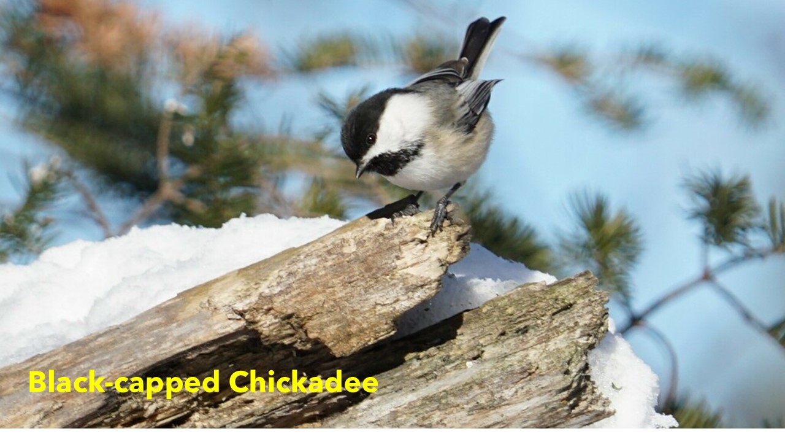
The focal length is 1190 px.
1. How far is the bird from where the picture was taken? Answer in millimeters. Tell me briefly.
The camera is 537 millimeters from the bird.
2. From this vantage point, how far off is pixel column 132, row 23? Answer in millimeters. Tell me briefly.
654 millimeters from the camera.
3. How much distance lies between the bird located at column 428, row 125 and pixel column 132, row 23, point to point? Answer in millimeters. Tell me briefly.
Looks like 208 millimeters.
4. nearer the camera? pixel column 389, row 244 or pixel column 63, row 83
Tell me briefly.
Pixel column 389, row 244 is closest.
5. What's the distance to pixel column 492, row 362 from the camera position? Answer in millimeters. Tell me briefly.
Estimated at 431 millimeters.
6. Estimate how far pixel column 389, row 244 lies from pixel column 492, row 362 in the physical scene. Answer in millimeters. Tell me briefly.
It's about 57 millimeters.
